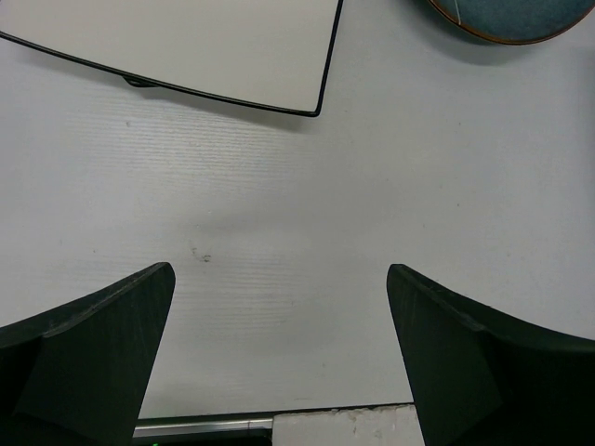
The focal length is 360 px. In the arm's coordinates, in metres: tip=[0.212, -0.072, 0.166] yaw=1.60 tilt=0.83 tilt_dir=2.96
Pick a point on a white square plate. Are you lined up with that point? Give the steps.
White square plate: pixel (177, 42)
Going straight down, the gripper lands at: (245, 235)
Offset right in the image ≈ -0.049 m
Offset up in the image ≈ 0.134 m
Image right, in the arm's axes = (cos(yaw), sin(yaw)) = (cos(1.60), sin(1.60)) = (-0.029, 1.000)
Image up, in the arm's axes = (-sin(yaw), cos(yaw)) = (-1.000, -0.029)
Move = offset right × image right + offset up × image up = -0.049 × (-0.029, 1.000) + 0.134 × (-1.000, -0.029) = (-0.133, -0.053) m
Goal = tip + move = (0.212, -0.072) + (-0.133, -0.053) = (0.079, -0.125) m
Length of the move = √((-0.133)² + (-0.053)²) = 0.143 m
Lined up (within 0.02 m)? 0.143 ≥ 0.02, so no
